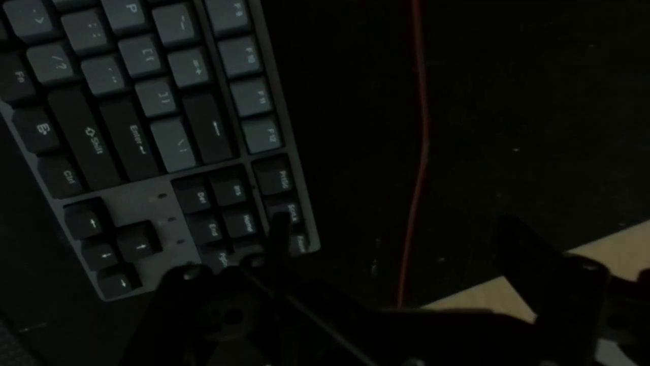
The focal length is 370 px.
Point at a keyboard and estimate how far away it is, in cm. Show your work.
Location: (144, 96)
Endpoints: (25, 158), (283, 96)
Size in the image = sqrt((283 - 25)^2 + (158 - 96)^2) = 265 px
Actual size: about 12.5 cm
Depth = focal length * actual size / size in the image = 370 * 12.5 / 265 = 17.5 cm
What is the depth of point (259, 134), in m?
0.175
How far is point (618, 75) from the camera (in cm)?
25.0
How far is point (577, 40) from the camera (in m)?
0.234
